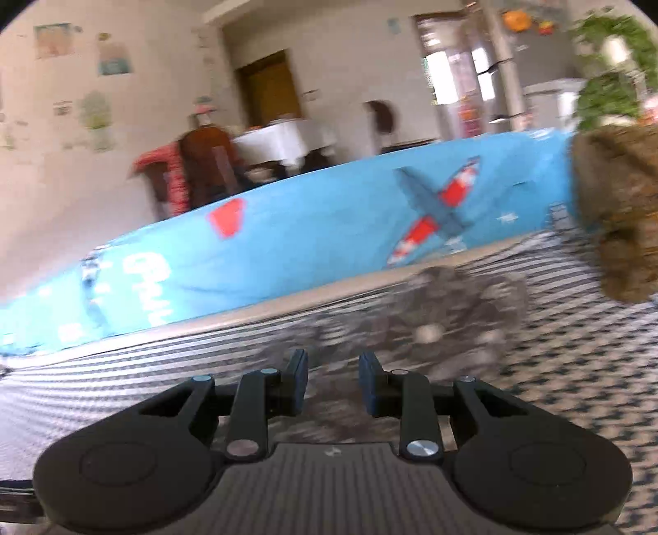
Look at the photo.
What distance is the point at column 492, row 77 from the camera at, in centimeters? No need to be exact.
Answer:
157 centimeters
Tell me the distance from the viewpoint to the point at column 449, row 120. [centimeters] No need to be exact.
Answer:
329 centimeters
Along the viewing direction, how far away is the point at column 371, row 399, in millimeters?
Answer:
89 millimeters
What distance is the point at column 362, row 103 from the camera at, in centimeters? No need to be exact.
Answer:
335 centimeters
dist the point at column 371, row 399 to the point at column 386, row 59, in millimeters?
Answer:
4115 millimeters
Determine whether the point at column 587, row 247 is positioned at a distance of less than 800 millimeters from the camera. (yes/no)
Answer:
yes
